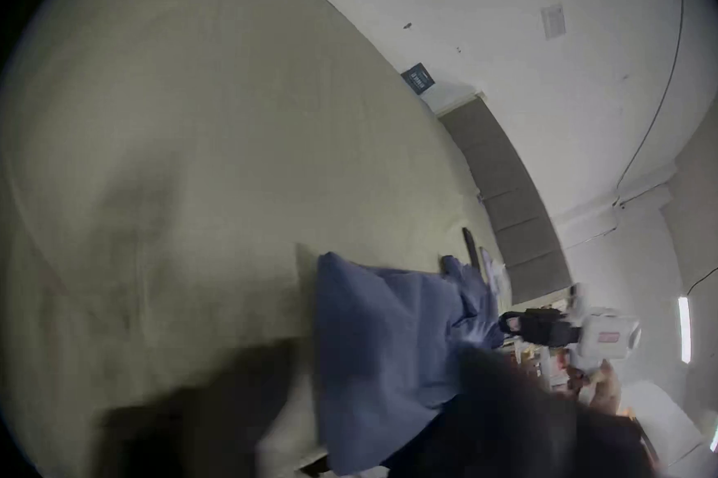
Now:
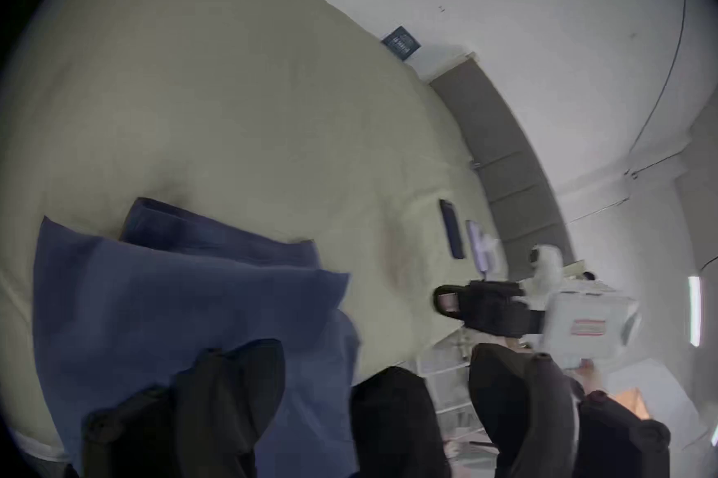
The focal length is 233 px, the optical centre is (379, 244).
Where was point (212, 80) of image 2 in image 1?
[314, 98]
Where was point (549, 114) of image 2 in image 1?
[544, 148]
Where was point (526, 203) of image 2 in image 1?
[527, 233]
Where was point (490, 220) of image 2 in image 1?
[497, 247]
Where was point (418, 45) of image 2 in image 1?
[432, 82]
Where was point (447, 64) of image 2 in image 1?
[456, 101]
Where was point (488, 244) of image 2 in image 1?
[496, 269]
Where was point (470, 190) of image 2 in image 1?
[480, 220]
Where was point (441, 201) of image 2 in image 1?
[464, 229]
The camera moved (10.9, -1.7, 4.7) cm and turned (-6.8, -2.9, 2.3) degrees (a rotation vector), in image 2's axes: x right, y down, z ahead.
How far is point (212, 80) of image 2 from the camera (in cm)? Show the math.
Match in image 1: (314, 98)
Lens distortion: too large to triangulate
Depth ≈ 16.7 cm
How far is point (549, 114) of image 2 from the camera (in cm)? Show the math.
Match in image 1: (544, 148)
Lens distortion: too large to triangulate
Depth ≈ 148.7 cm
